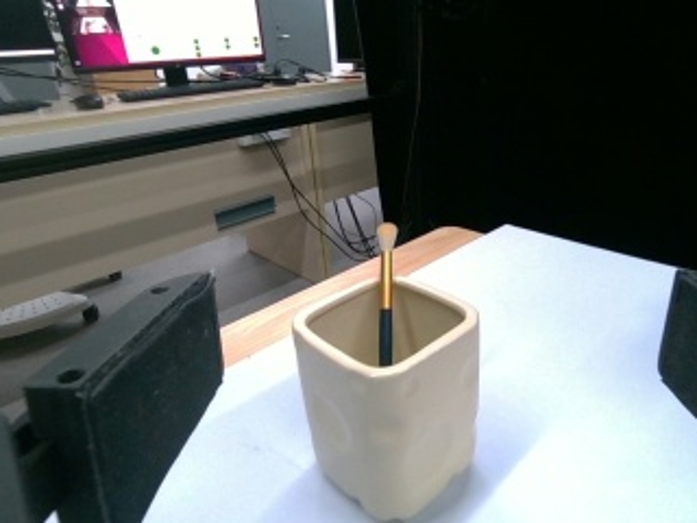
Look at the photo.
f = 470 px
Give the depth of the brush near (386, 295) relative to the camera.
28.0 centimeters
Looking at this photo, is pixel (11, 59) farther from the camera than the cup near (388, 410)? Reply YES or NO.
YES
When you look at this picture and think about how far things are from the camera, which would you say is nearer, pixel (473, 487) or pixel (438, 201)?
Pixel (473, 487)
